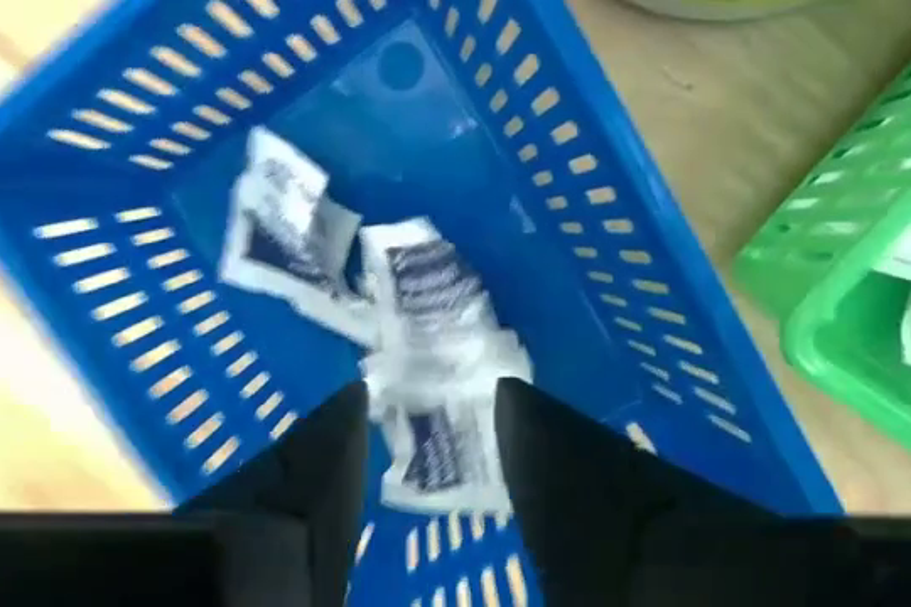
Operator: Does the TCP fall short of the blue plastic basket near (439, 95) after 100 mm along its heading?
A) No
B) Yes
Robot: A) No
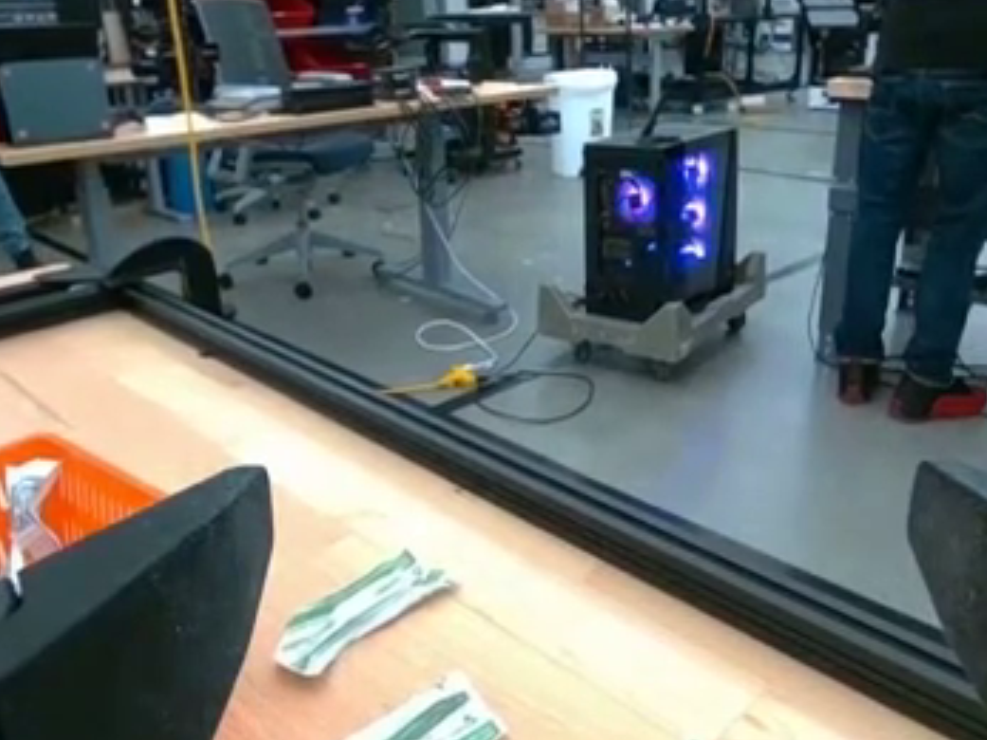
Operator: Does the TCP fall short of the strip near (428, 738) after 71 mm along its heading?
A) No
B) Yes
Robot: B) Yes
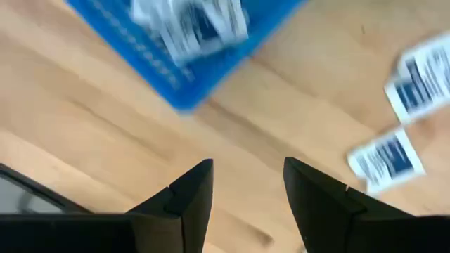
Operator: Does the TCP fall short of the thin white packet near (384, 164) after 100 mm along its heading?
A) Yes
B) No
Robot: B) No
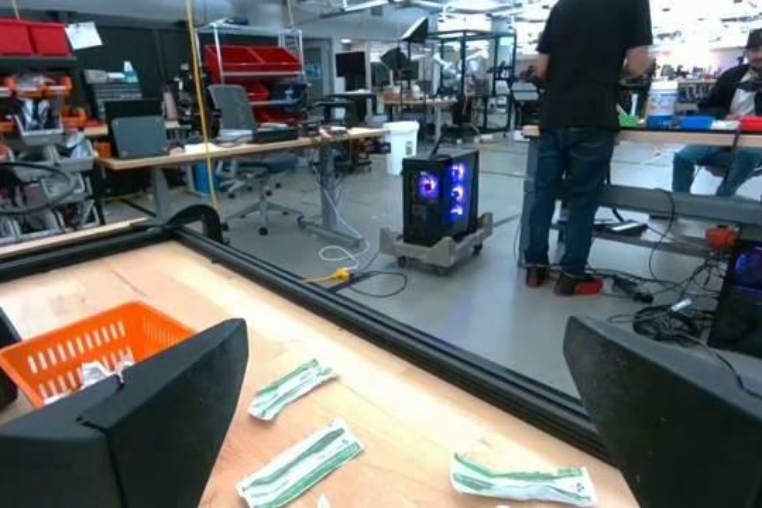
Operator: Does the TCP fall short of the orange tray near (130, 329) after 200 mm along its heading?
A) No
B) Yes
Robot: B) Yes
